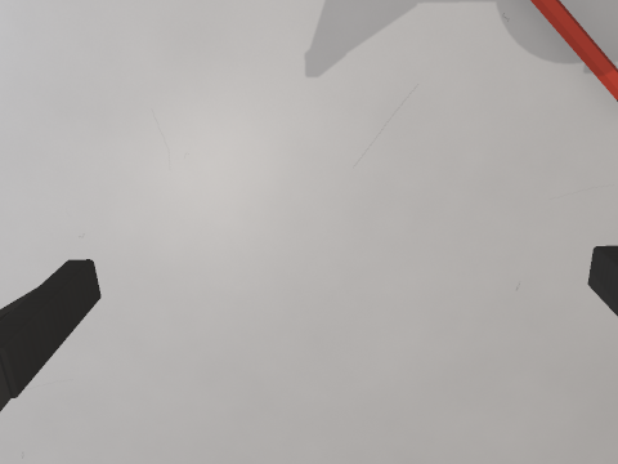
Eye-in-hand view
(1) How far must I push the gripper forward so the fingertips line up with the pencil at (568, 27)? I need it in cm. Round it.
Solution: about 12 centimeters
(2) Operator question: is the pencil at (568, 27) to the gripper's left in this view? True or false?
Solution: false
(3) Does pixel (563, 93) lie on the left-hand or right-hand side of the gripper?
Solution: right
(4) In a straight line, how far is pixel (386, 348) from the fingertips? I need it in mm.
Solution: about 167 millimeters
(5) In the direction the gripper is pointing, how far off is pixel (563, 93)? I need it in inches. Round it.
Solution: about 5 inches
